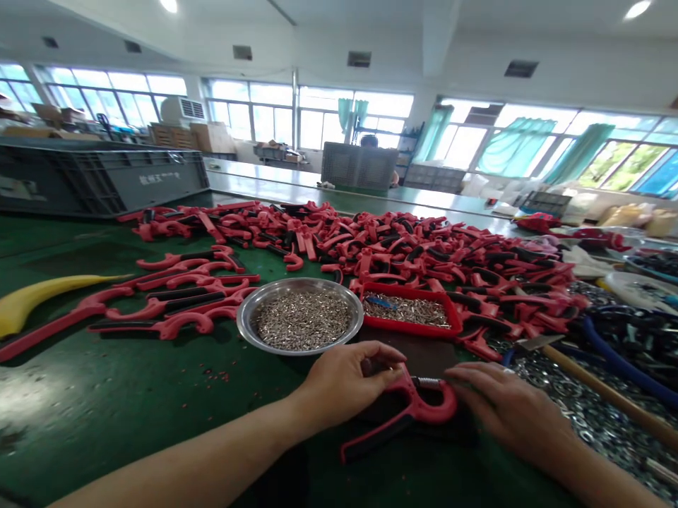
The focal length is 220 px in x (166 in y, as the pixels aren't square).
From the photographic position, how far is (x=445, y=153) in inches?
203.79

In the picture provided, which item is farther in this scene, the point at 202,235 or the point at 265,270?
the point at 202,235

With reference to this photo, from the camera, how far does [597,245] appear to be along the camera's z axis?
2.973 feet

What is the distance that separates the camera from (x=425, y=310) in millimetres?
410

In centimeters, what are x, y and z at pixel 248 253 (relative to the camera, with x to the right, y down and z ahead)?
(-23.5, -0.1, 59.1)

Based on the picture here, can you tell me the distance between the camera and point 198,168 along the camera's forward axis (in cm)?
105.0

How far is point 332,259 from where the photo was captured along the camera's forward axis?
59.9 cm

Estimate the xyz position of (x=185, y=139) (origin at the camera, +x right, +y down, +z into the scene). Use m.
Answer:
(-3.565, -3.525, 5.393)

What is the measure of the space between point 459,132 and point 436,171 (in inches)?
47.06

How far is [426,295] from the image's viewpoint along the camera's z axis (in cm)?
43.0

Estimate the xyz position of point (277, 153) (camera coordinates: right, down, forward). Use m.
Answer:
(-1.560, -3.417, 5.775)

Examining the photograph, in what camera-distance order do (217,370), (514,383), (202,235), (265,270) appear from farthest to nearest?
(202,235) → (265,270) → (217,370) → (514,383)

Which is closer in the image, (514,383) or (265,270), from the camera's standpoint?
(514,383)

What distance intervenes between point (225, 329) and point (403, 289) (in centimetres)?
32.2

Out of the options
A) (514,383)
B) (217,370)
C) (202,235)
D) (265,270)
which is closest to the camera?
(514,383)

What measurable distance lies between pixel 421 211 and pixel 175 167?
5.359 meters

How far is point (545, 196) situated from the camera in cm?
468.0

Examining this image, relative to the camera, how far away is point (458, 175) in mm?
5205

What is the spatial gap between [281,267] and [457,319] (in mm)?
396

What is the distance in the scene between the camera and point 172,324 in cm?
31.8

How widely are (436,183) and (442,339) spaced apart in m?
5.755

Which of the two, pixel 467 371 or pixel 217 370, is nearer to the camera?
pixel 467 371

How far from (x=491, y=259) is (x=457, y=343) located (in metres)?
0.393
